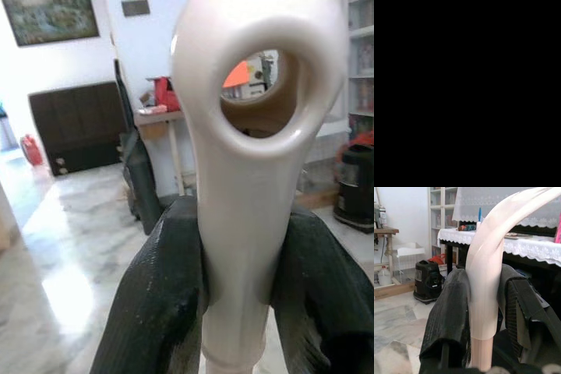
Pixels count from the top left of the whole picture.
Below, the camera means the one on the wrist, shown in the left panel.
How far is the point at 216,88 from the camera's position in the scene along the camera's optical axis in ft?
0.187

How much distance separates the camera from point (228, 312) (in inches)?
3.28

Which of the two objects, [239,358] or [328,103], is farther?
[239,358]

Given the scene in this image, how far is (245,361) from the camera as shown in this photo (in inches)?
3.95

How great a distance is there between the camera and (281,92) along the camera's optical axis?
0.061 meters

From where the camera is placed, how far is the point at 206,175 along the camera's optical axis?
0.204 ft

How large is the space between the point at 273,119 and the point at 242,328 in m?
0.060

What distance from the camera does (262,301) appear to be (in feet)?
0.267

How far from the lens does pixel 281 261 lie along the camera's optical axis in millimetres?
73

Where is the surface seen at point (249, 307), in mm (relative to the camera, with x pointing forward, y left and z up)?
(82, -17, -32)

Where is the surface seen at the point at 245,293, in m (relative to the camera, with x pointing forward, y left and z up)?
(0.077, -0.014, -0.026)

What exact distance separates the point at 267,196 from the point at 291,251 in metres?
0.017

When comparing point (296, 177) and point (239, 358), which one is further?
point (239, 358)

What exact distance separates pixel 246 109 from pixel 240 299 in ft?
0.153

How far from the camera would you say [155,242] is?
71mm

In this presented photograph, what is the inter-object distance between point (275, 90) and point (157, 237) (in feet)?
0.134
